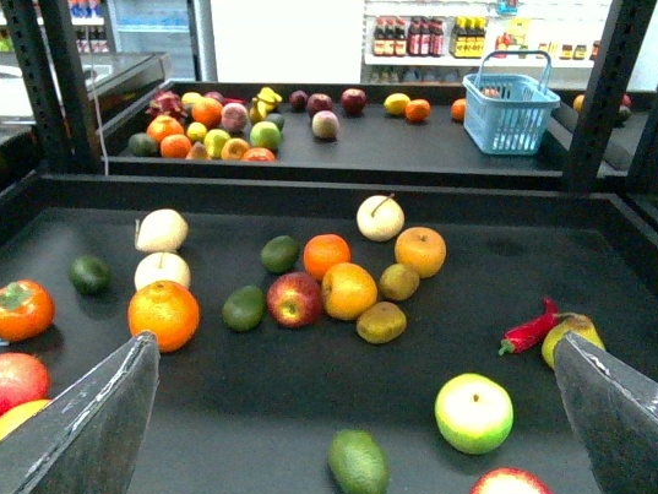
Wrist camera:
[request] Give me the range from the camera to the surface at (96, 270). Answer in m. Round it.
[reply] 0.77 m.
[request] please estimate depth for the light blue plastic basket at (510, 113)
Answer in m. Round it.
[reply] 1.34 m.
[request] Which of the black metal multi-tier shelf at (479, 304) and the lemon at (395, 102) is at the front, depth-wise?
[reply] The black metal multi-tier shelf.
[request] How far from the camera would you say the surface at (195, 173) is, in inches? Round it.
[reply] 44 in.
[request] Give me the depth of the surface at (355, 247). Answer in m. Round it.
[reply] 0.94 m.
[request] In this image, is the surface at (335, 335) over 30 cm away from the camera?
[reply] Yes.
